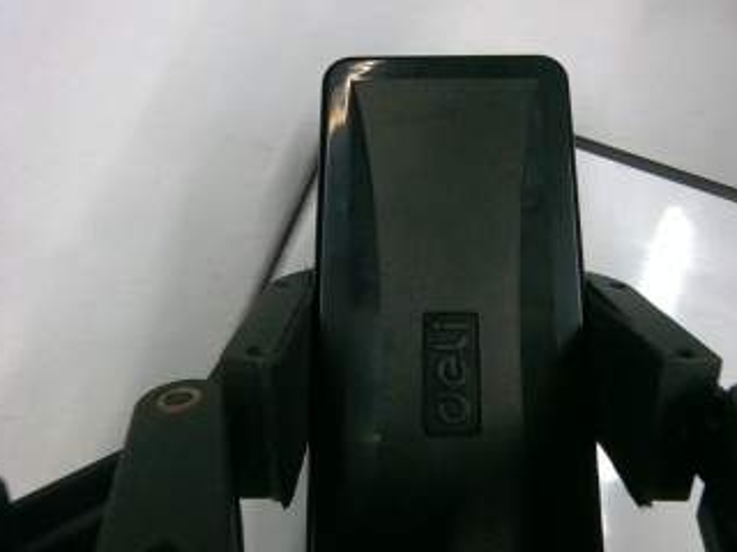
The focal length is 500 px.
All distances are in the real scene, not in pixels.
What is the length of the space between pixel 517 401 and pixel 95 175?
12.8cm

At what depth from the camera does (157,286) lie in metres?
0.14

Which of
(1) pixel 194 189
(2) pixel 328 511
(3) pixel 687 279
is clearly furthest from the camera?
(1) pixel 194 189

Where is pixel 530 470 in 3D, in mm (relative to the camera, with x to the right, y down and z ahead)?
(25, 30, 75)

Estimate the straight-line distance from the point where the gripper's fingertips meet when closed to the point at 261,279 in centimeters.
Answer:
4.9

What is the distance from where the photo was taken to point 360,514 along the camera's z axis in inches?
2.96

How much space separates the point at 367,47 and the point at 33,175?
101mm

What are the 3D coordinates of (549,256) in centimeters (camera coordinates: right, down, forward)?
(3.0, -0.3, 8.0)

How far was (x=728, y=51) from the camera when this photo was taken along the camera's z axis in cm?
13.2

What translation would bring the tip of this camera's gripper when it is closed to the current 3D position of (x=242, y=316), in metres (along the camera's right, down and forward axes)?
(-0.049, 0.003, 0.018)

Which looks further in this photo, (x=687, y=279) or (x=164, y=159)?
(x=164, y=159)

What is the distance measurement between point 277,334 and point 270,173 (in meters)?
0.08

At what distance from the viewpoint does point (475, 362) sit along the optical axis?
78 mm

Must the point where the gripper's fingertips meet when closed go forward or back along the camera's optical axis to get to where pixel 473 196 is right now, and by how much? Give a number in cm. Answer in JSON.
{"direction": "back", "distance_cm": 3.0}

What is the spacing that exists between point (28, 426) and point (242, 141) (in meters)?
0.09

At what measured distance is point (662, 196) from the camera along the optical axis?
0.398ft

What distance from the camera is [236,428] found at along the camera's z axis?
0.224 ft

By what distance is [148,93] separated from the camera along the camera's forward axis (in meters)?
0.15

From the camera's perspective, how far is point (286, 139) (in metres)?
0.14

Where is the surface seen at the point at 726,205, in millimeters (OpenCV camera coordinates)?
(90, -18, 119)

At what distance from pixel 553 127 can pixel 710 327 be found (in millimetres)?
70

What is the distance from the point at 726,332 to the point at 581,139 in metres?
0.06

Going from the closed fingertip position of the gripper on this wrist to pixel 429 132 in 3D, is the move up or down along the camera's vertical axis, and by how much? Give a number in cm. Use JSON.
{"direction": "up", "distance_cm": 3.2}

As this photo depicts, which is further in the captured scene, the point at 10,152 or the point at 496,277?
the point at 10,152

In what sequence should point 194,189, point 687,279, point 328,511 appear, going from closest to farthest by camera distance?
point 328,511, point 687,279, point 194,189

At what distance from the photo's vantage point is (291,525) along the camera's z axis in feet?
0.34

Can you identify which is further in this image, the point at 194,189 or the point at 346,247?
the point at 194,189
